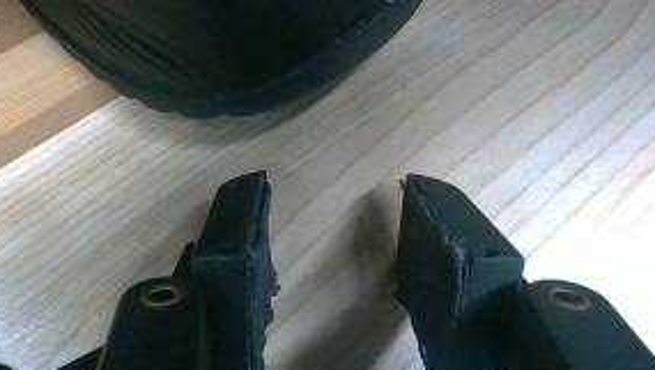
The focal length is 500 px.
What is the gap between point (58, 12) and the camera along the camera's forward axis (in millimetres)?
101

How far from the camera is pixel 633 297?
0.371 ft

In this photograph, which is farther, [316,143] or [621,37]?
[621,37]

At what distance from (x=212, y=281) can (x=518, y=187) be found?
81 mm

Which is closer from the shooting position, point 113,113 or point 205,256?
point 205,256

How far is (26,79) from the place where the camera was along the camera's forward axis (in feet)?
0.368

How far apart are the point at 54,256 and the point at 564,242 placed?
115 millimetres

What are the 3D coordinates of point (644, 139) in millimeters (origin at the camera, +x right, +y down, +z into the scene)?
(79, -11, 130)

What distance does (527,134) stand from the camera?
128 millimetres

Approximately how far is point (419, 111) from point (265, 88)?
4.8 centimetres

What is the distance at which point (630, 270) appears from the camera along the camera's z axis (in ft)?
0.379

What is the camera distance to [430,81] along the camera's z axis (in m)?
0.132

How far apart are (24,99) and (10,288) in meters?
0.043

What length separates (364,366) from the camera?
0.335 ft

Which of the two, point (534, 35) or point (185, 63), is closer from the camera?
point (185, 63)

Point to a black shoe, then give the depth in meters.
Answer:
[226, 5], 0.080 meters

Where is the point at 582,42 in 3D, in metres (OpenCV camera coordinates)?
(0.069, -0.039, 0.142)

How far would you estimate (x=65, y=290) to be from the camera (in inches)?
4.04
